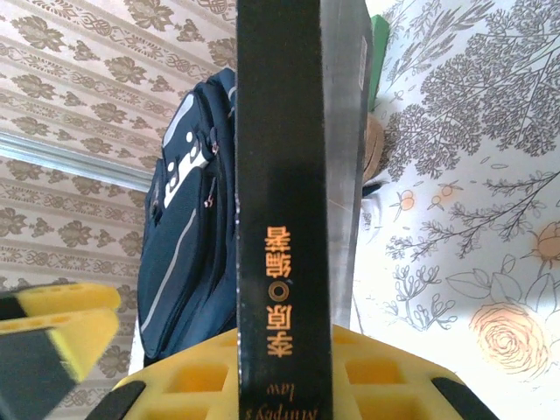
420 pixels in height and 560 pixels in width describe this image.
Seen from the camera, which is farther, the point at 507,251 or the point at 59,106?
the point at 59,106

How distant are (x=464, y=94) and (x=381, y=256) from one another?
4.88 inches

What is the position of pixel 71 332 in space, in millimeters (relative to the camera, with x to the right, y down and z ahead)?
(-115, 67, 184)

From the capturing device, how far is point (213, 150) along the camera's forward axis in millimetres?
408

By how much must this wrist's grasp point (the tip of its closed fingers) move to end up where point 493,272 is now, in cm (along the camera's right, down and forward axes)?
(11.5, -0.1, 9.3)

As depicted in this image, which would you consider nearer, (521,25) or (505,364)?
(505,364)

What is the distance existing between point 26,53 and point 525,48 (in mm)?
725

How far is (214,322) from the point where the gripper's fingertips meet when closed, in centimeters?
23.8

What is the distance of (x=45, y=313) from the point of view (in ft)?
0.758

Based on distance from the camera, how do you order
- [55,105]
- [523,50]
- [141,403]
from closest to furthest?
[141,403] → [523,50] → [55,105]

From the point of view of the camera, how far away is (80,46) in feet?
1.888

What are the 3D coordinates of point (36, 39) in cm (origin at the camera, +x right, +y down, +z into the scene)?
(-41.0, -28.3, 56.2)

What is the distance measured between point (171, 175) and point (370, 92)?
32.7cm

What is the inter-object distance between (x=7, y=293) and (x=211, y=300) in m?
0.150

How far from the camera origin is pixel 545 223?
172 millimetres

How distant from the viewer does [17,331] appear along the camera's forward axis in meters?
0.175

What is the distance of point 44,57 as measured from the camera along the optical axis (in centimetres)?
59.3

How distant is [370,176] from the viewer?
0.263 metres

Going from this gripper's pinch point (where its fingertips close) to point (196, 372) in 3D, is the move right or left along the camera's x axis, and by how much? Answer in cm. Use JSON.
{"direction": "left", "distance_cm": 1.9}

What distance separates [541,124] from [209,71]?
0.563 meters

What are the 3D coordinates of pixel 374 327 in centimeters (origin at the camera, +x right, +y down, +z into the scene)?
(6.6, 8.4, 24.2)

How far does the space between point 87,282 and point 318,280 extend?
2.928ft

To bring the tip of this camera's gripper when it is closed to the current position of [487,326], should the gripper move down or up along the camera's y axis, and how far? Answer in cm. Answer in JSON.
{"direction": "down", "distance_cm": 2.8}

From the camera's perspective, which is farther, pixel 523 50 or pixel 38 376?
pixel 523 50

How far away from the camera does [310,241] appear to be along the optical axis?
0.054 meters

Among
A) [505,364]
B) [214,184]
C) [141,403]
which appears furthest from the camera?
[214,184]

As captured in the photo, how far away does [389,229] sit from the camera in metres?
0.251
